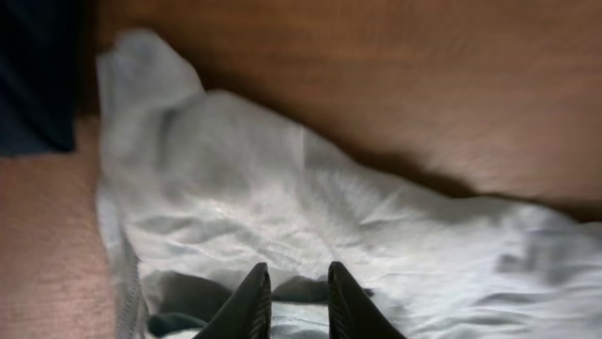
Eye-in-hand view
In the wrist camera frame, the gripper points at the navy garment near (x=39, y=22) by going up.
In the wrist camera frame, the gripper points at the cloth near (x=232, y=192) by going up.
Seen from the wrist camera, the navy garment near (x=39, y=22) is offset from the fingertips by 8.1 cm to the left.
Projected onto the approach axis, the distance from the fingertips to the navy garment near (x=39, y=22) comes to 3.4 cm.
